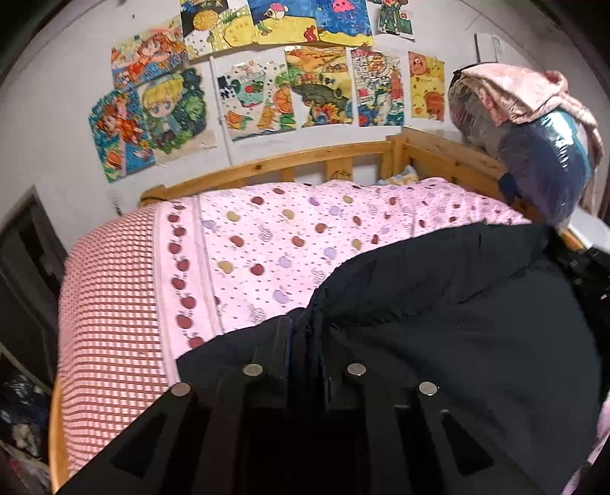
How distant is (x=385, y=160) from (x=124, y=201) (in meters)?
1.18

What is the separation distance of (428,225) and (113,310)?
0.51 m

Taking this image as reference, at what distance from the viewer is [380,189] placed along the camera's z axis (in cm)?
46.7

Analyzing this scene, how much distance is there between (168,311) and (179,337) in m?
0.03

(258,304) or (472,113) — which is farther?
(472,113)

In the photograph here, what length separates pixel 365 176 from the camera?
1021 mm

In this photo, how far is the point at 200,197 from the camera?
33.8 centimetres

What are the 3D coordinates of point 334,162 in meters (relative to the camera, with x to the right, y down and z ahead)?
(0.135, -0.425, 0.905)

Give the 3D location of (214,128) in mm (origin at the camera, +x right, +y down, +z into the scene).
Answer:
(-330, -523, 742)

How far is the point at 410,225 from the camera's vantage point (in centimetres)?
39.6

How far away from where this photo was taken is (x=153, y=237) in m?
0.27

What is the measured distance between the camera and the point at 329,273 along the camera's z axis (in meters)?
0.34

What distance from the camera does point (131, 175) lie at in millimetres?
731

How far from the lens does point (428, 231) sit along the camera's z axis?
386 millimetres

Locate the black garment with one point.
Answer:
[439,324]

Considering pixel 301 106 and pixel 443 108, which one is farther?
pixel 443 108

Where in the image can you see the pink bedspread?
(286, 236)

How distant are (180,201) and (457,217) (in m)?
0.52

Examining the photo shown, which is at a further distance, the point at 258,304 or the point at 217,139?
the point at 217,139
